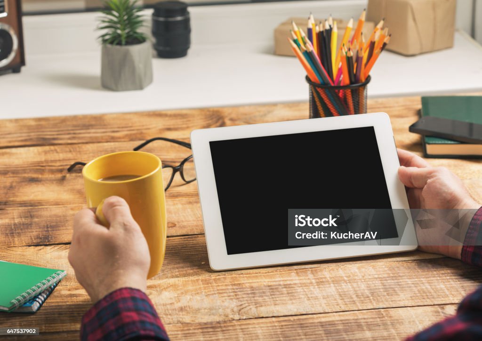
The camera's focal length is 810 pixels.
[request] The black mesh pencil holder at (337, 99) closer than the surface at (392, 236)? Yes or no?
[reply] no
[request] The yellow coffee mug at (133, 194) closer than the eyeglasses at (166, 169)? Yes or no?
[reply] yes
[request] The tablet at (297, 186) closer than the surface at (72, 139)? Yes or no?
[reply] yes
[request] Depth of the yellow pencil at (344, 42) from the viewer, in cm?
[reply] 107.8
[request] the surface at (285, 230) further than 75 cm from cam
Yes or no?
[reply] yes
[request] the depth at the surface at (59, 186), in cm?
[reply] 110.3
